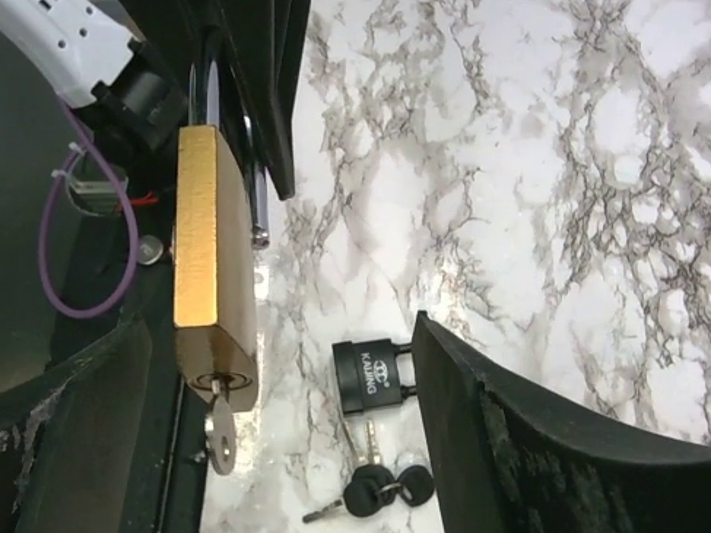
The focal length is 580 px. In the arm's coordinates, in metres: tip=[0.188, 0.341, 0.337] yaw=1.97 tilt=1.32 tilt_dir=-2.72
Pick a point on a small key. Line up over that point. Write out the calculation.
Small key: pixel (418, 485)
Spot straight below the gripper: (279, 337)
Error right in the picture ≈ 0.059 m
Error up in the picture ≈ -0.013 m
Picture right, in the arm's axes = (cos(yaw), sin(yaw)) = (cos(1.97), sin(1.97)) = (-0.389, 0.921)
Picture up, in the arm's axes = (-sin(yaw), cos(yaw)) = (-0.921, -0.389)
Move = error right × picture right + error up × picture up = 0.059 × (-0.389, 0.921) + (-0.013) × (-0.921, -0.389) = (-0.011, 0.059) m
Target = tip + move = (0.188, 0.341) + (-0.011, 0.059) = (0.177, 0.400) m
Distance to move = √((-0.011)² + 0.059²) = 0.060 m
Lined up before the move (within 0.02 m)? 0.060 ≥ 0.02, so no
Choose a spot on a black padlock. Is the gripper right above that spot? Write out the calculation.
Black padlock: pixel (365, 367)
Spot straight below the gripper: (279, 337)
Error right in the picture ≈ 0.025 m
Error up in the picture ≈ 0.072 m (as if seen from straight overhead; perspective puts the point's pixel below the landing spot)
Picture right, in the arm's axes = (cos(yaw), sin(yaw)) = (cos(1.97), sin(1.97)) = (-0.389, 0.921)
Picture up, in the arm's axes = (-sin(yaw), cos(yaw)) = (-0.921, -0.389)
Move = error right × picture right + error up × picture up = 0.025 × (-0.389, 0.921) + 0.072 × (-0.921, -0.389) = (-0.076, -0.005) m
Target = tip + move = (0.188, 0.341) + (-0.076, -0.005) = (0.112, 0.336) m
Distance to move = √((-0.076)² + (-0.005)²) = 0.076 m
Lined up (within 0.02 m)? 0.076 ≥ 0.02, so no
